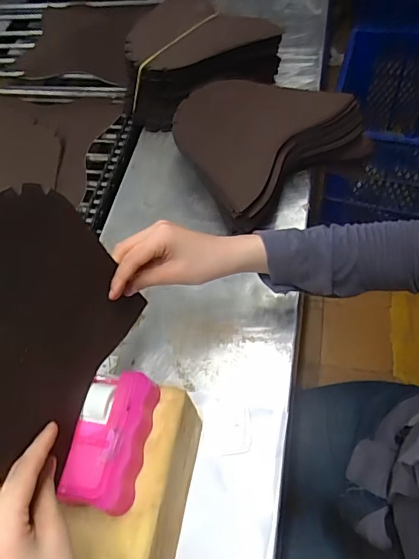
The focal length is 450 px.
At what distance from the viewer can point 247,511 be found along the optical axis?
47.9 centimetres

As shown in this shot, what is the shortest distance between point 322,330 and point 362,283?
78.3 centimetres

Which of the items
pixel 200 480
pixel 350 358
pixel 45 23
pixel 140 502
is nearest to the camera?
pixel 140 502

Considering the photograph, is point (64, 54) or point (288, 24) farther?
point (64, 54)

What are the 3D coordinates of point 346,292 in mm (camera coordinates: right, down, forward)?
(158, 15, 519)

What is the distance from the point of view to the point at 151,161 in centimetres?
72.6

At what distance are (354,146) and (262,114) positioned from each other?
147 millimetres

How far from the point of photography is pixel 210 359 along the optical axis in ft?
1.79

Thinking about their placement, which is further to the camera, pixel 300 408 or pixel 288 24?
pixel 288 24

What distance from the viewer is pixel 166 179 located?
0.70 meters

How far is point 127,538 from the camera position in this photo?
0.38 meters

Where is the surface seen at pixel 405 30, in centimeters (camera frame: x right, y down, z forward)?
(62.4, -79.0, 136.7)

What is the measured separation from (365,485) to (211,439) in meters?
0.17

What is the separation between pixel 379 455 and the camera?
1.605 feet

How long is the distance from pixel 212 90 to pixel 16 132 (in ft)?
1.20

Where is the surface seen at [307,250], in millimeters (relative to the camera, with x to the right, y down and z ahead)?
(104, -31, 475)

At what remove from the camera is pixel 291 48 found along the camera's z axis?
83.0cm

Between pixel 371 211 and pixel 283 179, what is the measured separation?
80.3cm

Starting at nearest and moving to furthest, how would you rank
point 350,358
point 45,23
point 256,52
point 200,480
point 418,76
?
point 200,480 → point 256,52 → point 45,23 → point 350,358 → point 418,76

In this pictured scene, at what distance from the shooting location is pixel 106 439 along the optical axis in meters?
0.38

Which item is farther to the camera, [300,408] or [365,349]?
[365,349]

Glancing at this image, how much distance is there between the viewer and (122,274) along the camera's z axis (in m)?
0.43

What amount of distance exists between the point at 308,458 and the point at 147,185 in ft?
1.50
